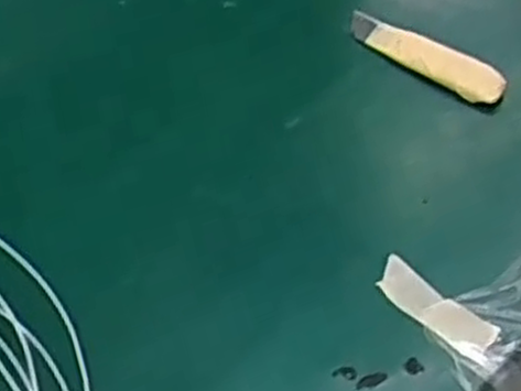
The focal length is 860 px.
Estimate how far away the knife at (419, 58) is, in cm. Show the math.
Opposite edges: (351, 20), (503, 96)
Actual size across the view: about 9.4 cm
Apparent size = sqrt((503 - 351)^2 + (96 - 20)^2) = 170 px
Depth = focal length * actual size / apparent size = 860 * 9.4 / 170 = 47.6 cm
